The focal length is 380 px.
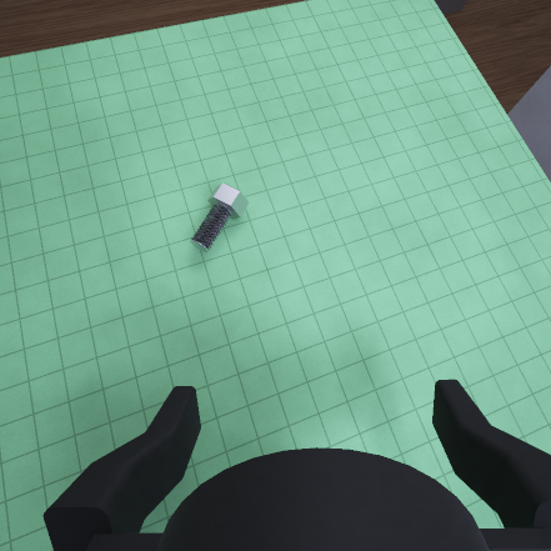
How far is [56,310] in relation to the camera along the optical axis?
0.207 meters

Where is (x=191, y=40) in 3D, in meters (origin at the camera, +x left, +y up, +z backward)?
(0.058, 0.165, -0.261)

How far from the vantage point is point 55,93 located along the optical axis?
245 mm

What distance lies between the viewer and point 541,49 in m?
1.242

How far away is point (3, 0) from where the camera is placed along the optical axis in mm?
1216

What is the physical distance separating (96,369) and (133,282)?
4.6 centimetres

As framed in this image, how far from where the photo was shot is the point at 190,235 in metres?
0.221

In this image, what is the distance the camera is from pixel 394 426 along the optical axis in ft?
0.640

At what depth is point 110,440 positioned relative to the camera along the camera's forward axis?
19.1 cm

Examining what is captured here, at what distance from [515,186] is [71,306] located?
276mm

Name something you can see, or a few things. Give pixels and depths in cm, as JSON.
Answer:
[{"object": "bolt", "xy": [220, 213], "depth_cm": 20.9}]

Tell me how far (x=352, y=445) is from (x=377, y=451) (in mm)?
13

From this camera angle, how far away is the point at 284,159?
0.776 ft

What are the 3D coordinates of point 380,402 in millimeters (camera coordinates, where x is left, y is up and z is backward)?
(-55, -66, -198)
